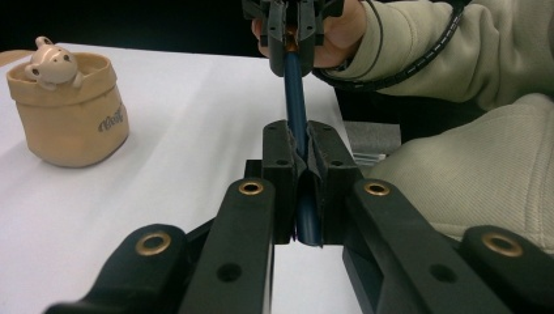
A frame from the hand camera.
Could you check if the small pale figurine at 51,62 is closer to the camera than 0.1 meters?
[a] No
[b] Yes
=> a
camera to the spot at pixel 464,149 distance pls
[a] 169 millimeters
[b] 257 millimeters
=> b
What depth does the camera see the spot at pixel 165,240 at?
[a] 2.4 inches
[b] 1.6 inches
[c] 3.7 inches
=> a
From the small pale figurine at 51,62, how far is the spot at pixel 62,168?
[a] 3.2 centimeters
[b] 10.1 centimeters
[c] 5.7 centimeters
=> b
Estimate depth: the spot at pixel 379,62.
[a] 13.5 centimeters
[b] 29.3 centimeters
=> b
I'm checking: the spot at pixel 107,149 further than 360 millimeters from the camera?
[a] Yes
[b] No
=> b
